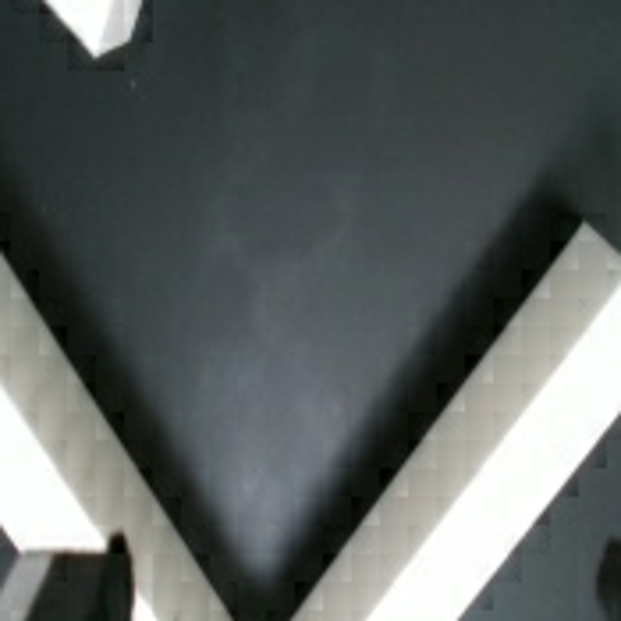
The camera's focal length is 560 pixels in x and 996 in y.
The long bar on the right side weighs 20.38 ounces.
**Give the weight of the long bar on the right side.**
The long bar on the right side weighs 20.38 ounces.

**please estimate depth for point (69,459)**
Around 173 mm.

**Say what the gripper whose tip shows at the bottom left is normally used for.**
It is normally used for grasping and holding objects.

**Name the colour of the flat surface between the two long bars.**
Dark grey

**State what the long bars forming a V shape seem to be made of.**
They seem to be made of painted wood or plastic.

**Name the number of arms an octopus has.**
Eight arms

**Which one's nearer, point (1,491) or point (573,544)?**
The nearer one is point (1,491).

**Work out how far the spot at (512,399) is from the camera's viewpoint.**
173 mm from the camera.

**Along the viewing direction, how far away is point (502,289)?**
190 mm or so.

